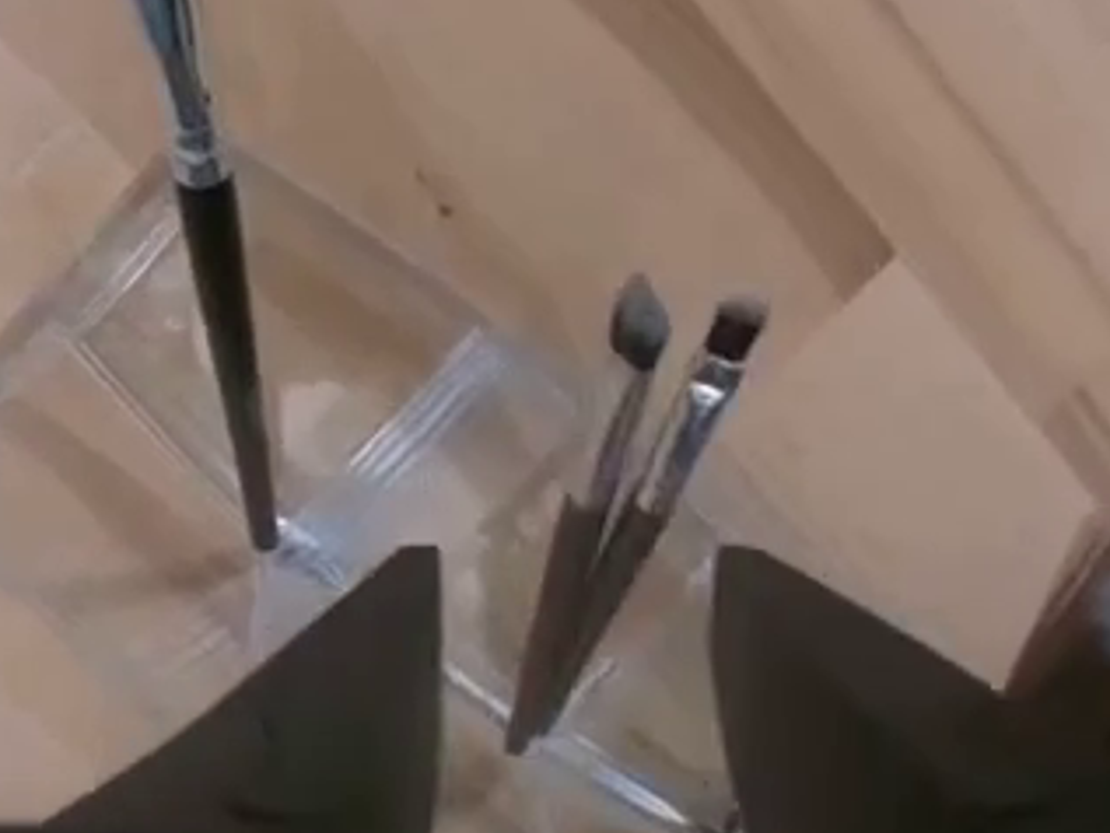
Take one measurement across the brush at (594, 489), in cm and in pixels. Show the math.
Physical span ≈ 9.9 cm
Endpoints: (524, 751), (650, 285)
Apparent span = √((650 - 524)² + (751 - 285)²) = 483 px
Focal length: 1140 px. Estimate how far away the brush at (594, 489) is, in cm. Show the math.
Depth = focal length · physical span / apparent span = 1140 · 9.9 / 483 = 23.4 cm
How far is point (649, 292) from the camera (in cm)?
21.6
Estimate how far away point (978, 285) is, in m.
0.225
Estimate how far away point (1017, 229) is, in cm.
22.4
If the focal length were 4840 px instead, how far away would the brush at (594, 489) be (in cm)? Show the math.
Depth = focal length · physical span / apparent span = 4840 · 9.9 / 483 = 99.2 cm
